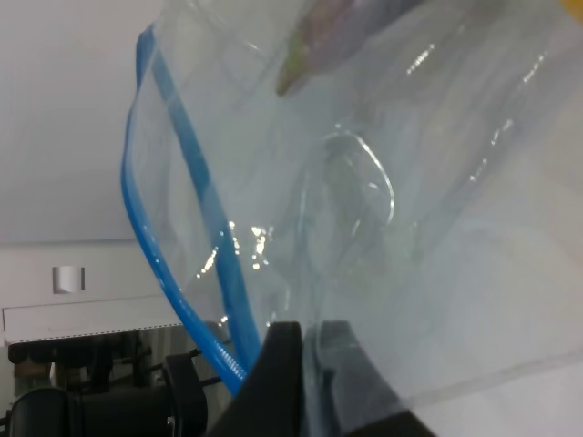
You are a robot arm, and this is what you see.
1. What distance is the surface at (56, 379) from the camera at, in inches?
About 222.7 inches.
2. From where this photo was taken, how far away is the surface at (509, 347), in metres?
The surface at (509, 347) sits about 0.242 metres away.
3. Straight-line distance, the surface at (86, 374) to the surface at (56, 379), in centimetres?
About 30.6 centimetres apart.
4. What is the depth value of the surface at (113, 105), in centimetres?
I'd say 83.4 centimetres.
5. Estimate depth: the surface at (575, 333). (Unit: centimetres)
Somewhere near 21.4 centimetres.
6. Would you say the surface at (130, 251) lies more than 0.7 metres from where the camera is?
yep
